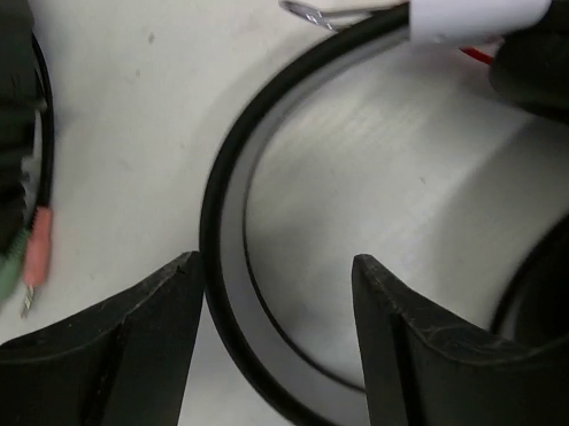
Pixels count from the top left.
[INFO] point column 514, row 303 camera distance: 7.2 inches
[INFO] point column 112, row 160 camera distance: 7.4 inches
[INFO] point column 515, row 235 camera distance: 7.2 inches
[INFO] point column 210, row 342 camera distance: 7.6 inches
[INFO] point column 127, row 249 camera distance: 7.6 inches
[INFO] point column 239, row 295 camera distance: 6.9 inches
